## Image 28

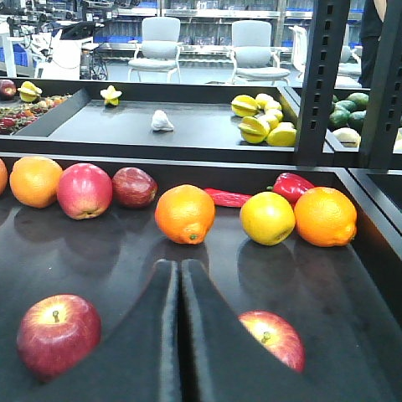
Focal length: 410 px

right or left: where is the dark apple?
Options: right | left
left
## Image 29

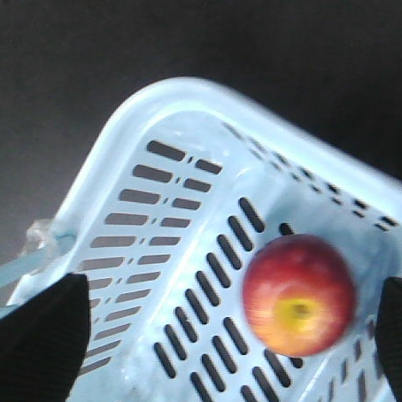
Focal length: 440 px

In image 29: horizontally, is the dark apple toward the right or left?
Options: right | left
right
